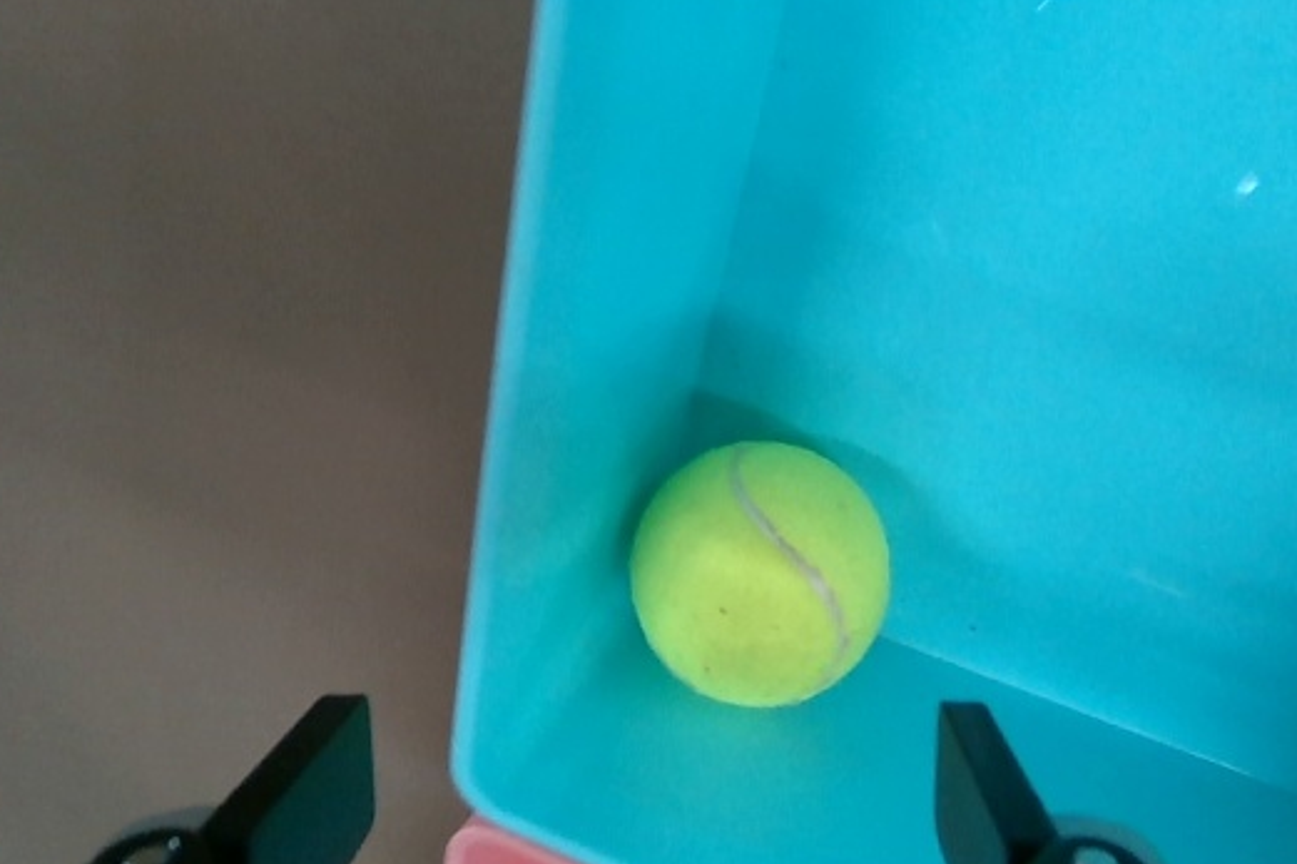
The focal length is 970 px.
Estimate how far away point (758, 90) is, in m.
0.224
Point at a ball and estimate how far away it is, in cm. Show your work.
Pixel: (760, 573)
Edge pixels: (760, 441), (760, 708)
Span in the image = 708 - 441 = 267 px
True span: about 6.6 cm
Distance = focal length * true span / span in the image = 970 * 6.6 / 267 = 24.0 cm
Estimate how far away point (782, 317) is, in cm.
24.8
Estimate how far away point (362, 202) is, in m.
0.264
